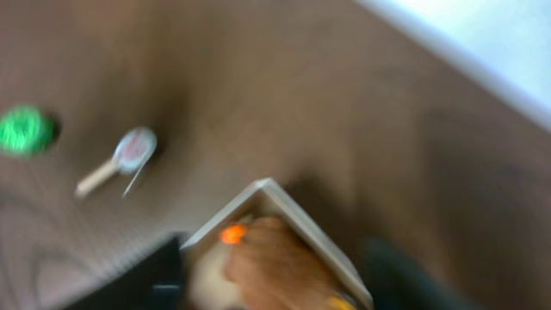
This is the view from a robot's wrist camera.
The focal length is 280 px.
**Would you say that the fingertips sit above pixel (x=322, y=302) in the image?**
yes

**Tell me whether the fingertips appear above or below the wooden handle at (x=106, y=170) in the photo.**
below

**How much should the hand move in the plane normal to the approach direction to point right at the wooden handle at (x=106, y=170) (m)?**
left: 0.197 metres, then down: 0.082 metres

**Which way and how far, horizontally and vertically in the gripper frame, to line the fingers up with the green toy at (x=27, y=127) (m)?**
left: 0.297 metres, then down: 0.039 metres

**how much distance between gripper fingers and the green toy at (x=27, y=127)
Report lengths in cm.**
38.5 centimetres

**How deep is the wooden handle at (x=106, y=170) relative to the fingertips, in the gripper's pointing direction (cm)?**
21.4 centimetres

